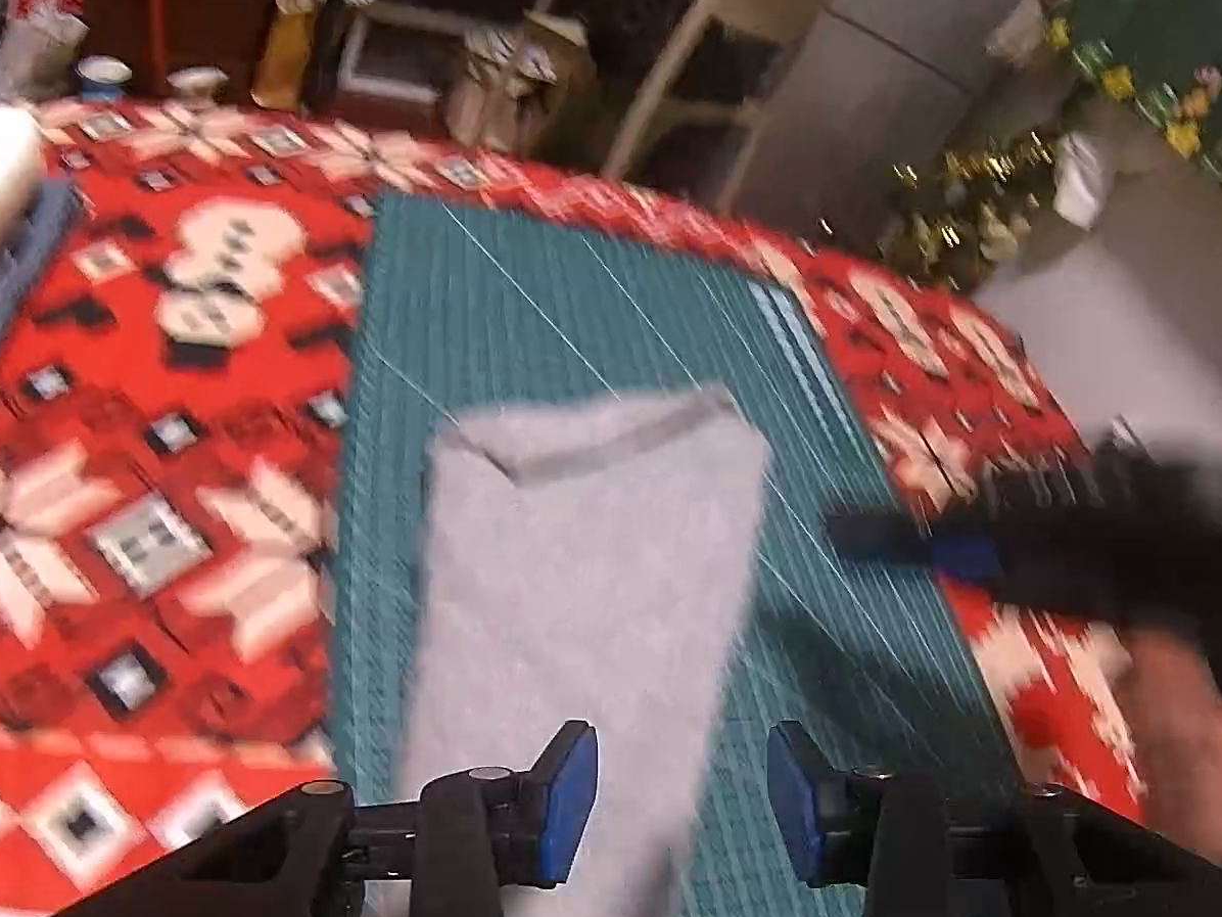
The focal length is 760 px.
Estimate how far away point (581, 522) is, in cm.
27.2
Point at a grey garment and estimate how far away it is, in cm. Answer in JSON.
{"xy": [588, 557], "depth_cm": 26.5}
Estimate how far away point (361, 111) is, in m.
1.422
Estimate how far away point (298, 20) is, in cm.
114.0
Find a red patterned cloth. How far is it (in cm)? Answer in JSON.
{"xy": [111, 663], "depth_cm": 18.6}
